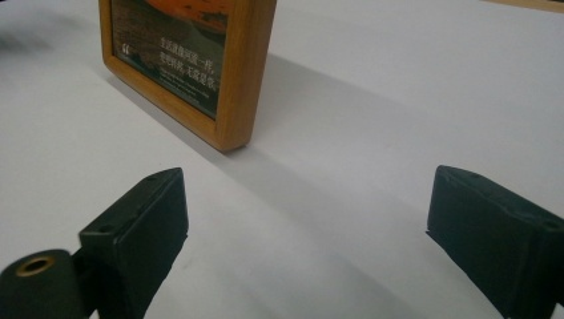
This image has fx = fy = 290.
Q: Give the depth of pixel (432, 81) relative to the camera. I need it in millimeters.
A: 215 millimeters or so.
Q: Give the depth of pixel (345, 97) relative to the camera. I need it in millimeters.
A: 209 millimeters or so.
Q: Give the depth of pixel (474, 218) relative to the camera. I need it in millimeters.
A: 75 millimeters or so.
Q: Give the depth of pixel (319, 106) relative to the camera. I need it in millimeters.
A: 204 millimeters or so.
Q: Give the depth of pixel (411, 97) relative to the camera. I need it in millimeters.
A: 204 millimeters or so.
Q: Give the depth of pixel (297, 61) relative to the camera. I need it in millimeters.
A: 249 millimeters or so.
